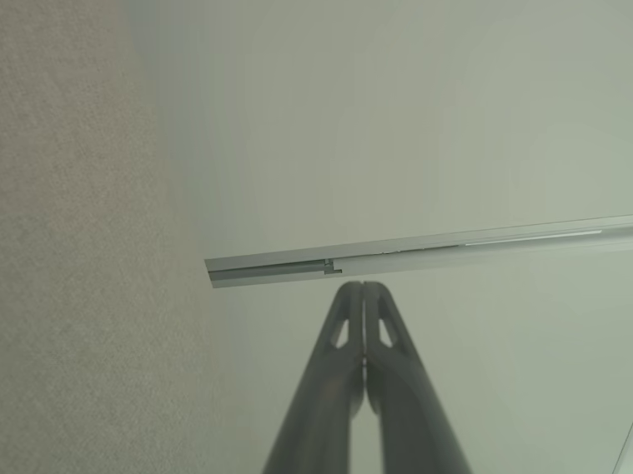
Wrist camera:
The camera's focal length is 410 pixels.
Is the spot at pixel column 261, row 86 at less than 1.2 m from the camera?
yes
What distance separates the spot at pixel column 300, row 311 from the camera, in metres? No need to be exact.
I'd say 0.83 m.
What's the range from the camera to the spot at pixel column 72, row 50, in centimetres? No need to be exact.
Around 25 cm.
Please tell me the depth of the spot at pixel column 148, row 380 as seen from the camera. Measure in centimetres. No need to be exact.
Depth: 28 cm.
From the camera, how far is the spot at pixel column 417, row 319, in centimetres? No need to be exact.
It's about 83 cm away.
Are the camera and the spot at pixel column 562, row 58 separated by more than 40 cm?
yes
